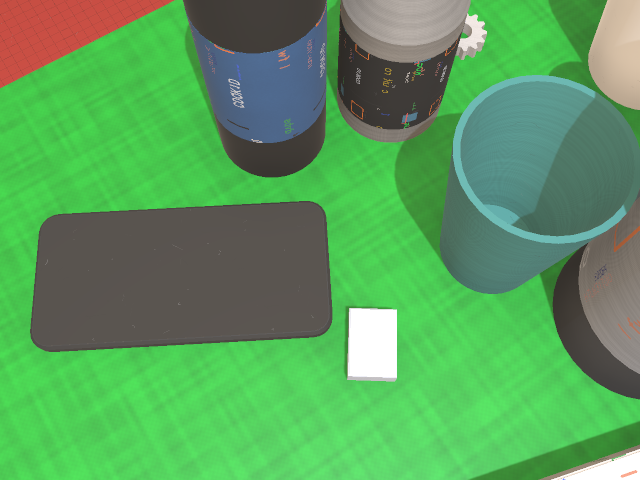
- is the block @ (372,344) more distant from the lens than the surface at (24,143)
Return JSON.
- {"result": false}
- From the camera, how far is the cup @ (533,180) (mm)? Return JSON.
- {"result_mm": 352}
- how far is the phone @ (181,276) from the surface at (24,143) in real life
Give it in mm. Return JSON.
- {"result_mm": 126}
- Quick one: depth of the surface at (638,317) (mm)? Return JSON.
- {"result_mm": 282}
- Checking: how far is the phone @ (181,276) from my camera right now (mm)? Return JSON.
- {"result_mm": 365}
